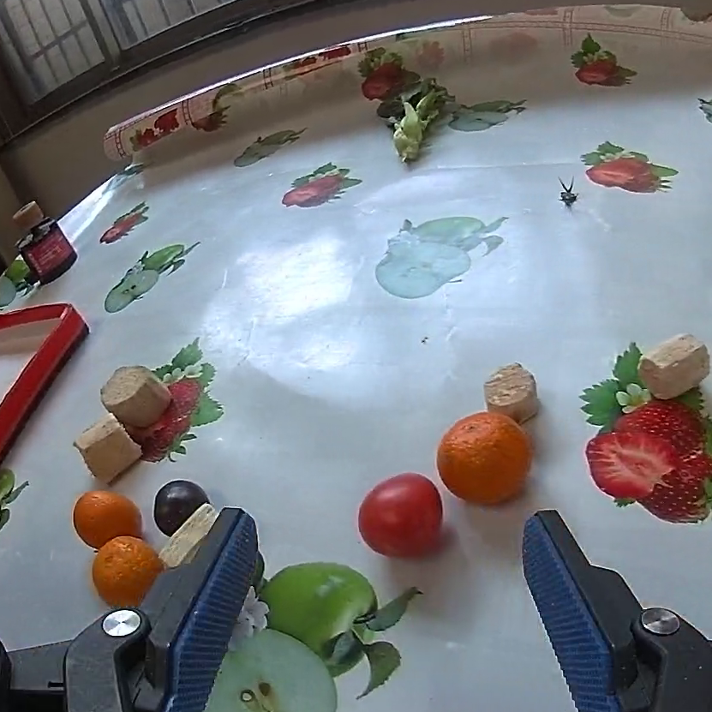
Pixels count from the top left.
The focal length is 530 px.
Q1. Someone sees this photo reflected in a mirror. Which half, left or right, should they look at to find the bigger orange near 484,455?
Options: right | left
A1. left

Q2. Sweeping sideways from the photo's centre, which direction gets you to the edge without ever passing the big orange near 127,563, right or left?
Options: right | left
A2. right

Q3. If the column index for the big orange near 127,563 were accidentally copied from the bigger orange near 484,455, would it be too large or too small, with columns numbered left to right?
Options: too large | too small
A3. too large

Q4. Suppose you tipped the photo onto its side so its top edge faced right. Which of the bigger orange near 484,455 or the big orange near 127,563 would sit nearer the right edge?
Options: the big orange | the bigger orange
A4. the bigger orange

